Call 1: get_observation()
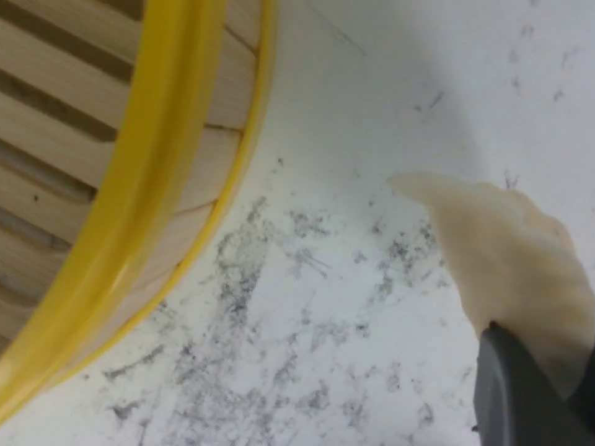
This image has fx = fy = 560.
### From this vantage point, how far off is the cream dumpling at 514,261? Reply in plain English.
The distance from the camera to the cream dumpling at 514,261 is 11.0 cm.

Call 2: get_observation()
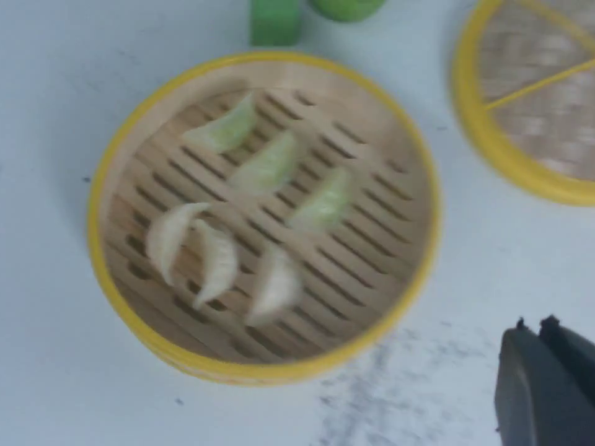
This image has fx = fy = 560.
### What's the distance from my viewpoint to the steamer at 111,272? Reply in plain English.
From the lens, the steamer at 111,272 is about 37.1 cm away.

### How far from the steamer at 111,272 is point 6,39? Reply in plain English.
The real-world distance between point 6,39 and the steamer at 111,272 is approximately 22.7 cm.

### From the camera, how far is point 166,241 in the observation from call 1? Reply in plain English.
The camera is separated from point 166,241 in the observation from call 1 by 11.0 cm.

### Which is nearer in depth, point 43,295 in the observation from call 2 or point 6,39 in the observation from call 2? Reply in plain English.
Out of point 43,295 in the observation from call 2 and point 6,39 in the observation from call 2, closest to the camera is point 43,295 in the observation from call 2.

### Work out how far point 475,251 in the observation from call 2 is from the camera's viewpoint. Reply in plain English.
The camera is separated from point 475,251 in the observation from call 2 by 43.5 cm.

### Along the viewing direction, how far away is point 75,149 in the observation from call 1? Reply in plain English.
The depth of point 75,149 in the observation from call 1 is 12.6 cm.

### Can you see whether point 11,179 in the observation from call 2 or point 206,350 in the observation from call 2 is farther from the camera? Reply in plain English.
Depth comparison of point 11,179 in the observation from call 2 and point 206,350 in the observation from call 2: the farther is point 11,179 in the observation from call 2.

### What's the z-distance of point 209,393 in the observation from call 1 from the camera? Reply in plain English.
Point 209,393 in the observation from call 1 appears at a camera distance of 16.0 cm.

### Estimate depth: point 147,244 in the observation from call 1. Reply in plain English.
The range from the camera to point 147,244 in the observation from call 1 is 9.5 cm.

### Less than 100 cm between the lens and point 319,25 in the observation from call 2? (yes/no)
yes

